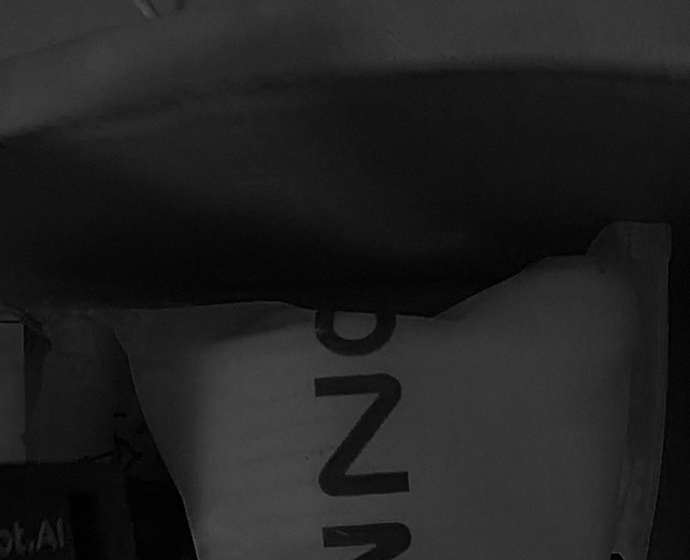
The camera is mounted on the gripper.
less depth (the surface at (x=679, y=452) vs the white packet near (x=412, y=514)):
The white packet near (x=412, y=514)
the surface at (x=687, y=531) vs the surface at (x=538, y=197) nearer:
The surface at (x=538, y=197)
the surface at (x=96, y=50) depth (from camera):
3.8 in
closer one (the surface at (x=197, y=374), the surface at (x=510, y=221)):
The surface at (x=197, y=374)
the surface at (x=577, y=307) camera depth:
4.1 in
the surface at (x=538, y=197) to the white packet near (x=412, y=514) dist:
2.8 in
